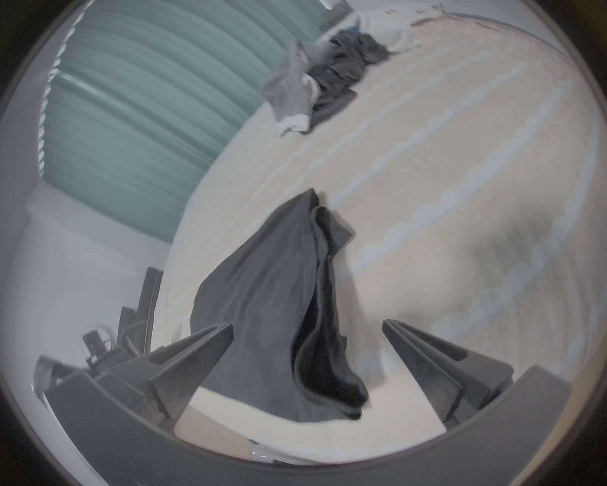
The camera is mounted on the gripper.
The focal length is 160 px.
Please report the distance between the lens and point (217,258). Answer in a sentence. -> It's roughly 13.0 inches from the lens.
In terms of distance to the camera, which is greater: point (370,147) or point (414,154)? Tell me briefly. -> Point (370,147), by depth.
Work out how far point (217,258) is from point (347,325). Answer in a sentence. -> I'd say 12.1 inches.
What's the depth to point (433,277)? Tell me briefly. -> Maybe 3.7 inches.
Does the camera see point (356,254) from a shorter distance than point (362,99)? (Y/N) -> Y
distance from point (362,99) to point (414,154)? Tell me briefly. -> Straight line: 7.0 inches.
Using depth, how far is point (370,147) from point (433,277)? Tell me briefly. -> Estimated: 6.1 inches.
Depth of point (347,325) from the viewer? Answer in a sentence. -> It's 4.7 inches away.
